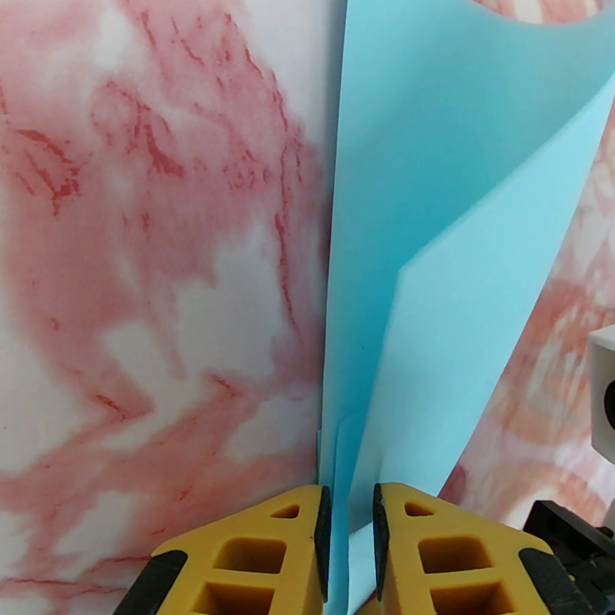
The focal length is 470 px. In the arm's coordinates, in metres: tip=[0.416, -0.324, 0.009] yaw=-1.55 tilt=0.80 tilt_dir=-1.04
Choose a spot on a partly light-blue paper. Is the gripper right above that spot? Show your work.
Partly light-blue paper: at (474, 116)
Spot straight below the gripper: (316, 482)
Offset right in the picture ≈ 0.041 m
Offset up in the picture ≈ 0.081 m
Picture right, in the arm's axes = (cos(yaw), sin(yaw)) = (cos(-1.55), sin(-1.55)) = (0.021, -1.000)
Picture up, in the arm's axes = (-sin(yaw), cos(yaw)) = (1.000, 0.021)
Move = offset right · picture right + offset up · picture up = 0.041 · (0.021, -1.000) + 0.081 · (1.000, 0.021) = (0.082, -0.039) m
Target = tip + move = (0.416, -0.324) + (0.082, -0.039) = (0.498, -0.363) m
Distance to move = √(0.082² + (-0.039)²) = 0.091 m
Lined up (within 0.02 m)? 0.091 ≥ 0.02, so no
